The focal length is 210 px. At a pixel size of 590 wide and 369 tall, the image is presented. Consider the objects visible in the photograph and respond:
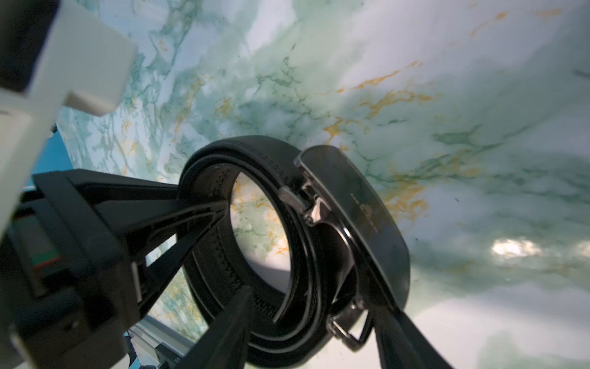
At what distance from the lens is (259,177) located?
0.103m

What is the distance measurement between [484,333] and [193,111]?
0.230 metres

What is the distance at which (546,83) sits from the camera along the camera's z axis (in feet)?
0.233

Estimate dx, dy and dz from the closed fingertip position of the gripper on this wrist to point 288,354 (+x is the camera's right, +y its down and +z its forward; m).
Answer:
(-0.011, 0.042, 0.022)

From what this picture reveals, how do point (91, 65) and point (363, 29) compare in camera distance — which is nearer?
point (91, 65)

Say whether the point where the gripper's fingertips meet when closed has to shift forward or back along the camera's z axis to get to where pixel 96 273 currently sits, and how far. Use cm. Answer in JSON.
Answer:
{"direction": "back", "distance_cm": 1.8}

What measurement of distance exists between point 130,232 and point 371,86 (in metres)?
0.130

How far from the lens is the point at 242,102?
143 millimetres

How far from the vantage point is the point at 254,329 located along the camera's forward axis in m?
0.132

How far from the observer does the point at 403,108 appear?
0.094 meters

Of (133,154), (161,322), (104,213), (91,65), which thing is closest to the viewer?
(91,65)

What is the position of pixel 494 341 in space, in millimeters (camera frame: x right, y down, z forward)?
(87, 70, 96)

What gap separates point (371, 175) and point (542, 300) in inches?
3.23

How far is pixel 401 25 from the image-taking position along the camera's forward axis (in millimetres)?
88

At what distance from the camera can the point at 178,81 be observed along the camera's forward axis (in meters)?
0.176

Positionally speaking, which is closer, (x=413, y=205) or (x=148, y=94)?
(x=413, y=205)

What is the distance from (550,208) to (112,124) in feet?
1.302

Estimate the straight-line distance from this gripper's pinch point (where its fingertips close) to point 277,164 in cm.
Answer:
6.0

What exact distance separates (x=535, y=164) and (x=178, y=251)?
0.189 metres

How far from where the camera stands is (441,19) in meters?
0.081

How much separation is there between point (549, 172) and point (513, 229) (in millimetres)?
23

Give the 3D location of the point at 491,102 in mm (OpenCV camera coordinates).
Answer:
(71, -28, 79)

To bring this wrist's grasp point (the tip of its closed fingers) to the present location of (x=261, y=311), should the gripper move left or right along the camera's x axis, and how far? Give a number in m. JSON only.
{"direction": "left", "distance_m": 0.033}

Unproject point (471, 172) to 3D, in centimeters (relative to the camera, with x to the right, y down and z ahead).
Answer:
(6.9, -0.3, 8.7)

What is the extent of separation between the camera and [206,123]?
0.168 m

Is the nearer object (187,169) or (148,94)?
(187,169)

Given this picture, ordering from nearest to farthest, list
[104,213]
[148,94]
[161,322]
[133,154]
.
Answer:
[104,213] < [148,94] < [133,154] < [161,322]
